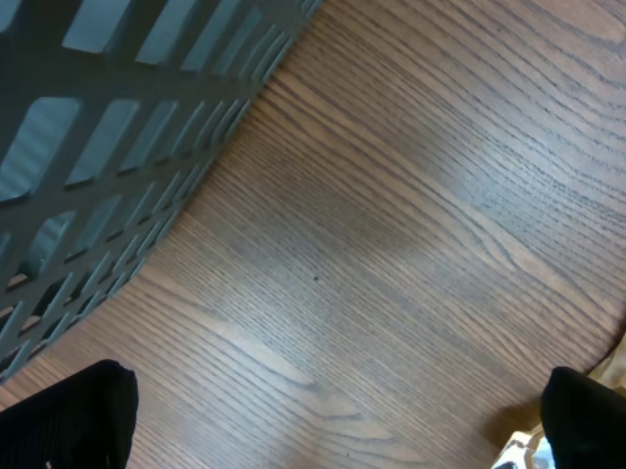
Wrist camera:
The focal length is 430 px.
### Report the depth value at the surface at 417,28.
23.8 cm.

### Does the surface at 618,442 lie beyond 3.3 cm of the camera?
yes

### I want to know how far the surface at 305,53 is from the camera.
The camera is 25.3 cm from the surface at 305,53.

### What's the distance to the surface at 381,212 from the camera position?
The camera is 26.7 cm from the surface at 381,212.

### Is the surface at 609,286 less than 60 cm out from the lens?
yes

